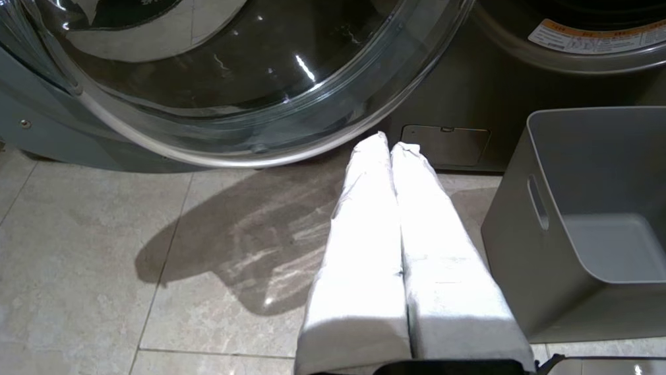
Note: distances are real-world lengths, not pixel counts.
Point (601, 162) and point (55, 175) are 107 centimeters apart.
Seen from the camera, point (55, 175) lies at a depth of 94 centimeters.
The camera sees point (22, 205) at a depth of 90 centimeters.
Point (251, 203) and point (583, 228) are 67 centimeters apart.
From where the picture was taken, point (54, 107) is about 37 centimeters away.
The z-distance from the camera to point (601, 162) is 71 centimeters.
